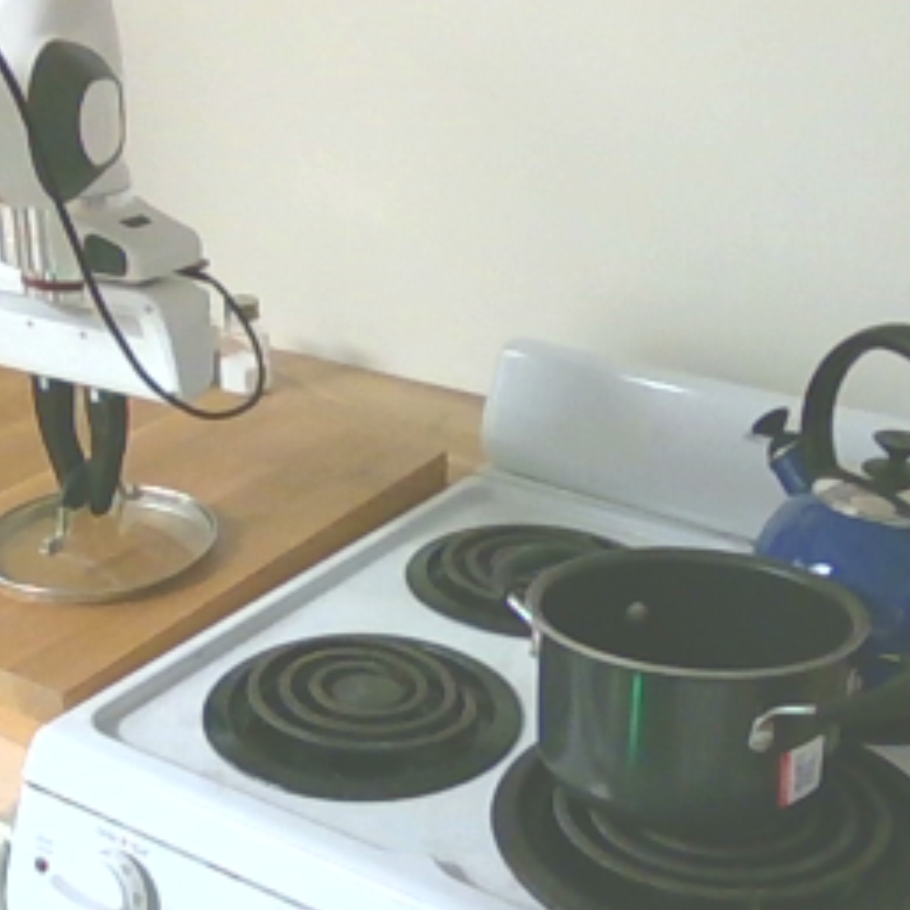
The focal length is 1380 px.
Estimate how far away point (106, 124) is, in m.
0.775
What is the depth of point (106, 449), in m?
0.926
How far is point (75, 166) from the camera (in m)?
0.748
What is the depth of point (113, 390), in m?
0.904
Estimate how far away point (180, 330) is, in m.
0.851
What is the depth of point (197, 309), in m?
0.864
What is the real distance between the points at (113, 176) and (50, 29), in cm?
11.0
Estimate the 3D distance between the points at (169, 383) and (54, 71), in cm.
19.9
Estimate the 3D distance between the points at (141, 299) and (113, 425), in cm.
11.1
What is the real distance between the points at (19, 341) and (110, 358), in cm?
7.8
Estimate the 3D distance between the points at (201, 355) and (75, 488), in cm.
15.7
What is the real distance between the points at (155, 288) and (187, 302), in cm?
2.2
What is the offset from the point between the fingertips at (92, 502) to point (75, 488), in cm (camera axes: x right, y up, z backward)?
-1.1, 0.9, 0.4
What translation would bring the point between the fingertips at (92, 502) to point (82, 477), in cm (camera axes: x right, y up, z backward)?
-0.7, 1.7, 0.0
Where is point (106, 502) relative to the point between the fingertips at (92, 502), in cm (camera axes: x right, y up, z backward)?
1.3, -0.1, 1.6
